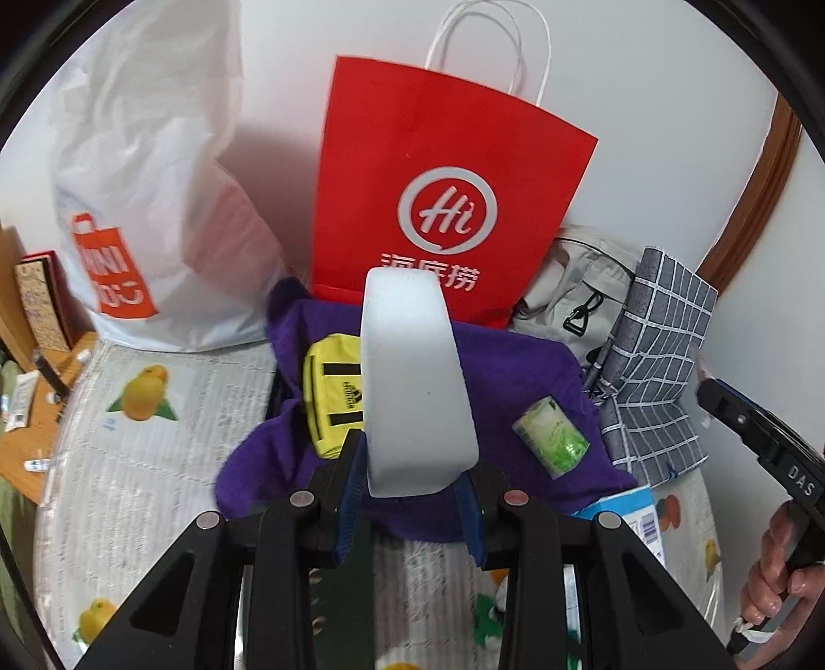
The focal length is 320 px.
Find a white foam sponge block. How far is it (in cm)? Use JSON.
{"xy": [422, 442], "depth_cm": 9.2}
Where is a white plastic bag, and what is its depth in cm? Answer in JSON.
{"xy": [173, 261], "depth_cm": 16.6}
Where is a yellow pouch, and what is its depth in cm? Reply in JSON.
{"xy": [333, 359], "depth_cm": 27.5}
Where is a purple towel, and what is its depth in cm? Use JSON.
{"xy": [511, 370], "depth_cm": 35.5}
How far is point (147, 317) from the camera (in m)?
0.195
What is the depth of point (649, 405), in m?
0.388
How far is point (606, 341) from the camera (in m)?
0.348
